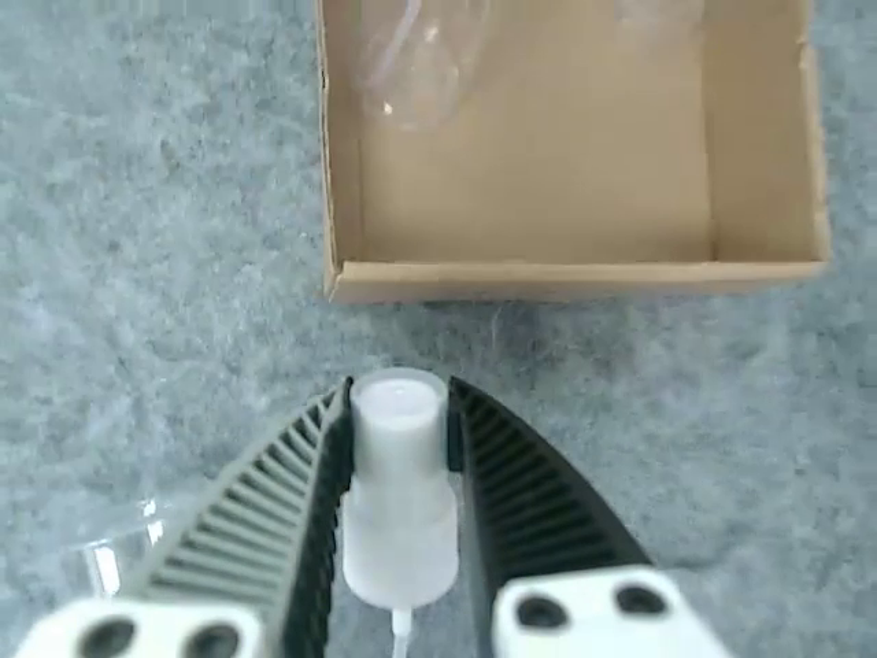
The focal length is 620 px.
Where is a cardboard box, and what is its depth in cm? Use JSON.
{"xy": [607, 161], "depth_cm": 24.7}
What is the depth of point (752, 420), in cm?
24.5
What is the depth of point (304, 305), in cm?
22.0
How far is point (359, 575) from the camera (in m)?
0.13
